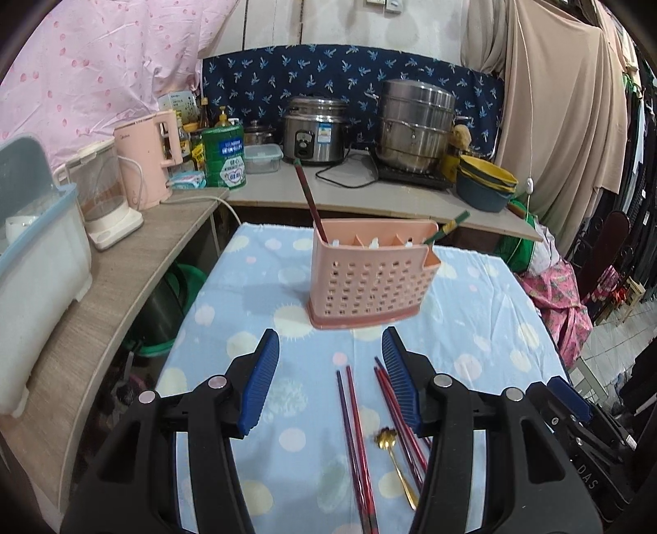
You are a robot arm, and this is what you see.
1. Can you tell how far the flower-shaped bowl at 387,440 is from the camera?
23.4 centimeters
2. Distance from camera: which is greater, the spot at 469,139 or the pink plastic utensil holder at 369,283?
the spot at 469,139
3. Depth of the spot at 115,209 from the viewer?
41.1 centimeters
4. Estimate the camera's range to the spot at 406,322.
38.5 centimeters
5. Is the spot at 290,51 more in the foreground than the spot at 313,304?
no
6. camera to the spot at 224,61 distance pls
81.0 centimeters
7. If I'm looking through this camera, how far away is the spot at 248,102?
97.2 centimeters
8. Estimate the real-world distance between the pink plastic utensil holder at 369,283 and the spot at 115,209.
56.9 centimeters
